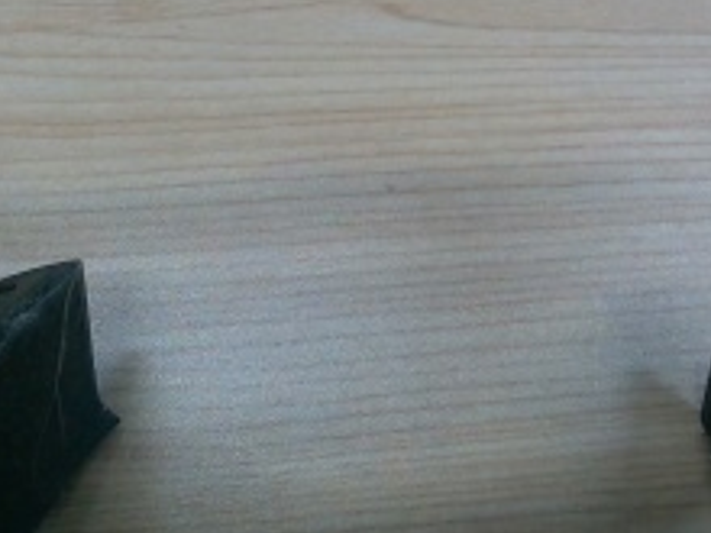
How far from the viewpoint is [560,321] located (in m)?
0.11

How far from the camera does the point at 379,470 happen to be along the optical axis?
0.317 feet

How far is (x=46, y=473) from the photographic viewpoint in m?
0.08

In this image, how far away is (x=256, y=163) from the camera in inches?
4.66

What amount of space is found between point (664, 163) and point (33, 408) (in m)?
0.10

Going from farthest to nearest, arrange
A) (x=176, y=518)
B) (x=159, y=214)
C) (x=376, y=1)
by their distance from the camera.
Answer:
(x=376, y=1)
(x=159, y=214)
(x=176, y=518)

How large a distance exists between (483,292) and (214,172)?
0.05 metres

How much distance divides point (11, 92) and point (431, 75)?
75 mm

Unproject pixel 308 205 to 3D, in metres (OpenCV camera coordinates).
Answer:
(-0.008, -0.010, 0.115)

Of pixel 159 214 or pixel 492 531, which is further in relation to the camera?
pixel 159 214

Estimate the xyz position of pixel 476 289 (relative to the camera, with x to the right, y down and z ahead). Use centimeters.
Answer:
(1.9, 0.4, 10.9)

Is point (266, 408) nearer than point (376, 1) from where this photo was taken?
Yes

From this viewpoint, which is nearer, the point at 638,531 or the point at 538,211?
the point at 638,531

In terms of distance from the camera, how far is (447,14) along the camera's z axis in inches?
5.29

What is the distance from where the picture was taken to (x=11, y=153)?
118 mm

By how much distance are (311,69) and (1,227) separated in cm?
6.0

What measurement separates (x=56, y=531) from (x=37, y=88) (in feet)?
0.25

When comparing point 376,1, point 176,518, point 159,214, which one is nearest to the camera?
point 176,518

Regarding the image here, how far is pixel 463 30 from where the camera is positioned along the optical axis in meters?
0.13

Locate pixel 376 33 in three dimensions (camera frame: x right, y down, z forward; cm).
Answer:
(0.4, -4.3, 13.2)

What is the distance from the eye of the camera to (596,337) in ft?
0.35

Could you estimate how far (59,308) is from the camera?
7.9cm

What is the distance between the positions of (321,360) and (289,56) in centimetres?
5.9
